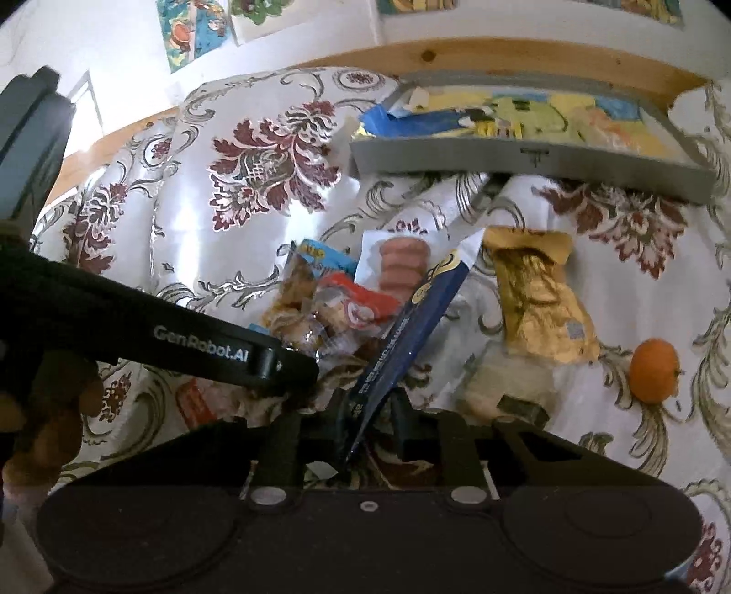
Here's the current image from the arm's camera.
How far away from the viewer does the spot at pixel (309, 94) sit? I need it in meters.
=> 0.353m
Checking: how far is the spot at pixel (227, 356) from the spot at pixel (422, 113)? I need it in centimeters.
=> 41.0cm
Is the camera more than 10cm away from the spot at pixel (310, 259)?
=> Yes
